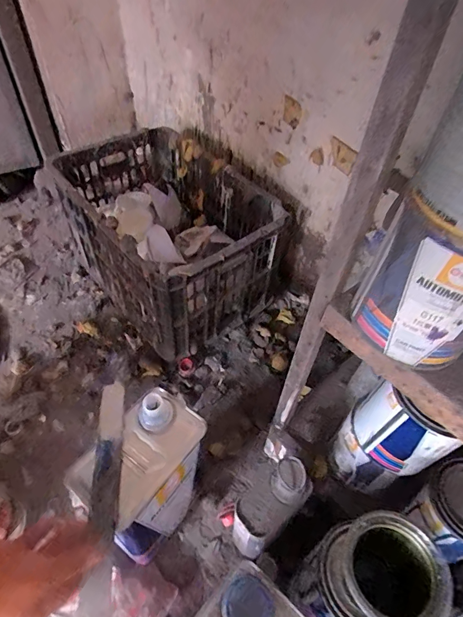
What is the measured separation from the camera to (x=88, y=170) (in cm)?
92.9

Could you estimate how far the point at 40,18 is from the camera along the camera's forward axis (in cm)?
97.0

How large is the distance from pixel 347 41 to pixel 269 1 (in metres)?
0.202

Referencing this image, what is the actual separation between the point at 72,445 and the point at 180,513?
0.249 metres

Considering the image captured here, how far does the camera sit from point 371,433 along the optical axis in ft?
1.643

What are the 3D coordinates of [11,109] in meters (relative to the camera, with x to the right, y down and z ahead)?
(-0.635, -0.574, 1.105)

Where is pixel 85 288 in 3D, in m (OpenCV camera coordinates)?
(-0.382, -0.052, 1.000)

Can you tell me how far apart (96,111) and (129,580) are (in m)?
1.224

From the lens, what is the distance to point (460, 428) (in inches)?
13.21

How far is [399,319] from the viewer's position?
1.062 feet

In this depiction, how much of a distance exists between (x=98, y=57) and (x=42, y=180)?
0.409 m

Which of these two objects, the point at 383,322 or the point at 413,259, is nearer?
the point at 413,259

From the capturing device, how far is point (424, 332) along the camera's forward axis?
0.316 metres

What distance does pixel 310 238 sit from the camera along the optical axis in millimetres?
899

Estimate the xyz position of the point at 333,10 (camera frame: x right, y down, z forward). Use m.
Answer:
(0.153, -0.447, 0.573)

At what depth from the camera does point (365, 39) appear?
1.791ft

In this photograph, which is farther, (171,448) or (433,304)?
(171,448)

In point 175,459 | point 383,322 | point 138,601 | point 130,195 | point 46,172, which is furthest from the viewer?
point 46,172

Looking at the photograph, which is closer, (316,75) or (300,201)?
(316,75)

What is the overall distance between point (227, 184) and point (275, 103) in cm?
20.6

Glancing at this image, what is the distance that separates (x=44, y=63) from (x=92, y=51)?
0.136 meters

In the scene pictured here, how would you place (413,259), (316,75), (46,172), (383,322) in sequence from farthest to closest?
(46,172) → (316,75) → (383,322) → (413,259)

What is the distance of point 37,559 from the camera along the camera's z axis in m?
0.348
